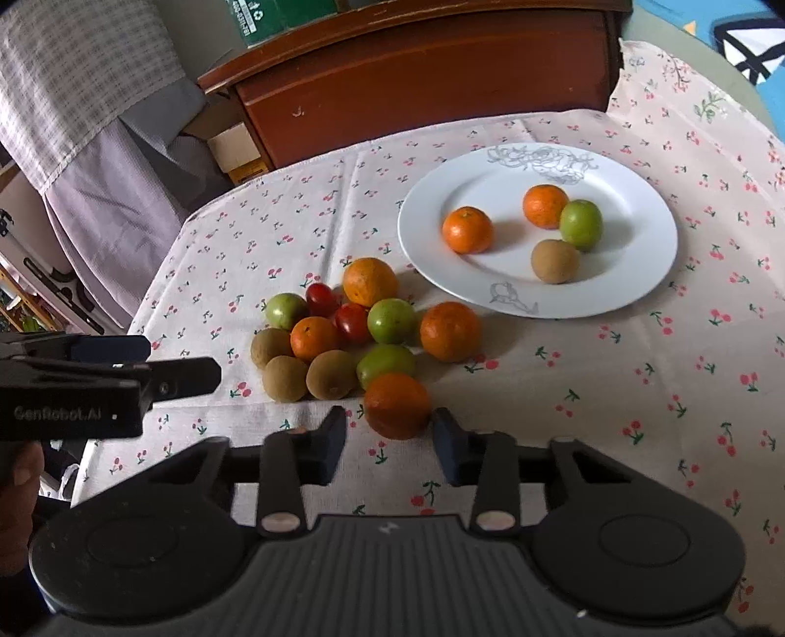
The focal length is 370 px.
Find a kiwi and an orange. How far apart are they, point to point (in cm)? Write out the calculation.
Kiwi: pixel (331, 379), depth: about 19.0 cm
Orange: pixel (396, 403), depth: about 15.1 cm
Offset across the image: about 3.4 cm
Depth offset = 19.0 - 15.1 = 3.9 cm
Distance = sqrt(offset across the image^2 + depth offset^2) = sqrt(3.4^2 + 3.9^2) = 5.2 cm
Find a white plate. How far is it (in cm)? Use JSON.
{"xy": [633, 255], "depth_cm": 19.1}
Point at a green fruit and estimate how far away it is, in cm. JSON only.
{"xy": [582, 217], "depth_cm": 19.1}
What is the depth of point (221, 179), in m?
0.568
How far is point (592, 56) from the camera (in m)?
0.274
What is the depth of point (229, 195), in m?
0.432
